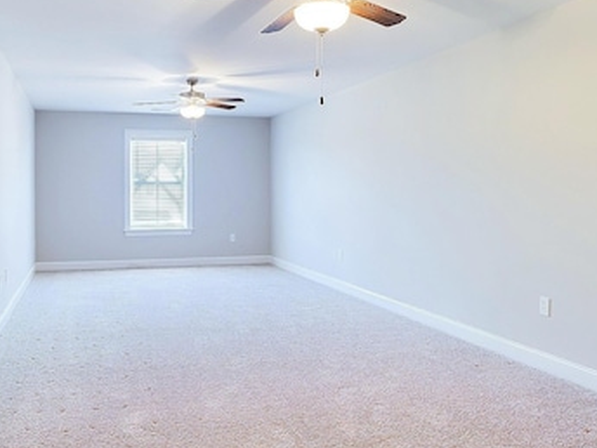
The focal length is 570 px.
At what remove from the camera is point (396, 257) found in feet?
17.9

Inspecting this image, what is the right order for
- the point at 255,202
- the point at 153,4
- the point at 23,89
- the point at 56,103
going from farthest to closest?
1. the point at 255,202
2. the point at 56,103
3. the point at 23,89
4. the point at 153,4

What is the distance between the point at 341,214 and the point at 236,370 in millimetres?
3155

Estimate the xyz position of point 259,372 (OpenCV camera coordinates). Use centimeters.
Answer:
(-26, 92, 360)

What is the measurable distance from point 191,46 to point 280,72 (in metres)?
1.25

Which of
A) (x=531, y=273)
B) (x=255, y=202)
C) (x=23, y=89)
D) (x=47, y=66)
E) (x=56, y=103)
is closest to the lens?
(x=531, y=273)

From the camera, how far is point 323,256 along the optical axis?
6924 millimetres

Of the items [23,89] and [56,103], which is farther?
[56,103]

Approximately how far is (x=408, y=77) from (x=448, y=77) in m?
0.57

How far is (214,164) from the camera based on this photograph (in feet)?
26.9

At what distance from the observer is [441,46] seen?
4531 millimetres

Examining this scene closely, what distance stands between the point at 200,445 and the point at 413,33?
3146 mm

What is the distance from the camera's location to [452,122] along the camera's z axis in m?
4.64

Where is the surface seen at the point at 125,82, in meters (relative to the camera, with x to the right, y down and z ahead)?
(-1.77, -1.45, 5.57)

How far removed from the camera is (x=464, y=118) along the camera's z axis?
4.50 metres

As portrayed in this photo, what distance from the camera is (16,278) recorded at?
211 inches

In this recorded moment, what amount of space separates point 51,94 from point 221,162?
8.99ft

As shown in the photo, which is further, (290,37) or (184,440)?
(290,37)

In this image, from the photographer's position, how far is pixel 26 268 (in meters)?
6.27

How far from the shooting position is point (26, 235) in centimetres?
630

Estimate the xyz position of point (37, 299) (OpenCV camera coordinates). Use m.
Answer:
(-2.68, 0.77, 5.58)

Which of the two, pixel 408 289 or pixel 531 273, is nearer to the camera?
pixel 531 273

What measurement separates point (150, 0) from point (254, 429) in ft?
8.04
